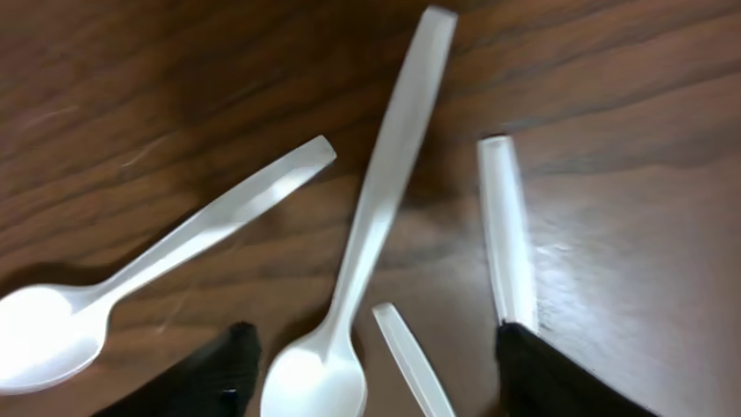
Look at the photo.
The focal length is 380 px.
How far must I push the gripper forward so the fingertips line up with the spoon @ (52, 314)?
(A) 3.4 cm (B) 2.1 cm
(A) 3.4 cm
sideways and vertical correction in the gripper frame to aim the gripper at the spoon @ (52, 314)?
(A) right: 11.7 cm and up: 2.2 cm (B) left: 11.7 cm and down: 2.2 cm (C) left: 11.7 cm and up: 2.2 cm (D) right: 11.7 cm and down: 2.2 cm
(B) left: 11.7 cm and down: 2.2 cm
